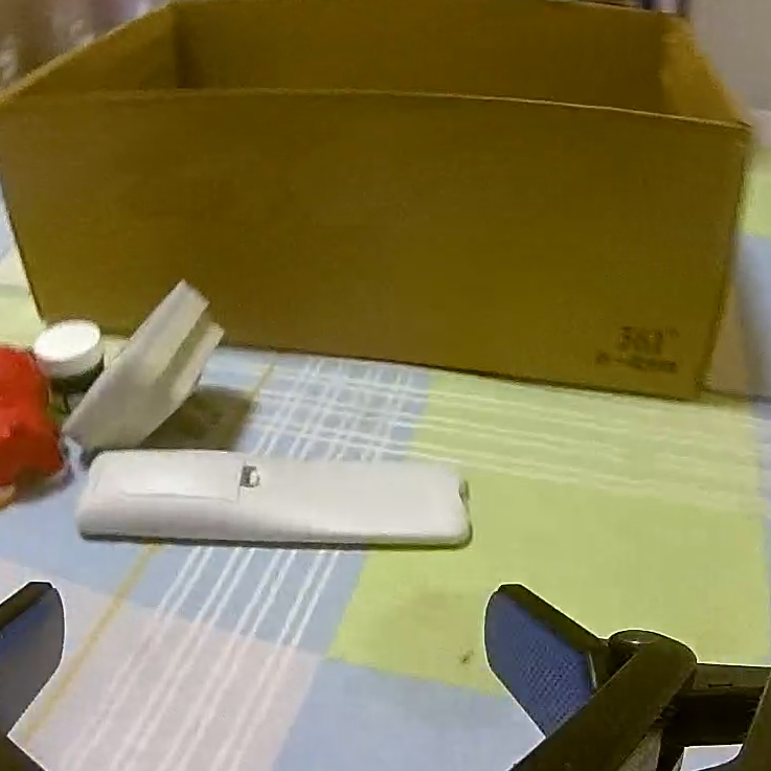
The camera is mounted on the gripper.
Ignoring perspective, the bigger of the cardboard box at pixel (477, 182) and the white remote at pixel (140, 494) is the cardboard box.
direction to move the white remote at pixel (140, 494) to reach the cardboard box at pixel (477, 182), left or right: right
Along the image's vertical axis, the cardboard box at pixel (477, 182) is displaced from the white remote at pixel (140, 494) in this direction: up.
